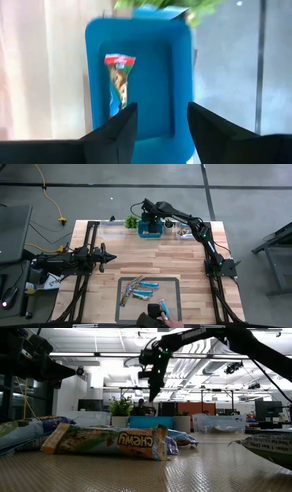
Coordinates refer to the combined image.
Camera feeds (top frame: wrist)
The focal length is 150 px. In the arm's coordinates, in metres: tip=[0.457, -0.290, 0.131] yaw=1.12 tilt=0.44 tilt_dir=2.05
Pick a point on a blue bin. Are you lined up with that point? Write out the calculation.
Blue bin: at (177, 72)
Going straight down, the gripper lands at: (132, 93)
Gap right in the picture ~ 0.067 m
Gap up in the picture ~ 0.032 m
Picture right, in the arm's axes = (cos(yaw), sin(yaw)) = (cos(1.12), sin(1.12)) = (0.436, 0.900)
Picture up, in the arm's axes = (-sin(yaw), cos(yaw)) = (-0.900, 0.436)
Move = gap right * picture right + gap up * picture up = 0.067 * (0.436, 0.900) + 0.032 * (-0.900, 0.436) = (0.000, 0.074) m
New position = tip + move = (0.457, -0.290) + (0.000, 0.074) = (0.457, -0.216) m
Distance to move = sqrt(0.000**2 + 0.074**2) = 0.074 m
Lined up (within 0.02 m)? 0.074 >= 0.02, so no
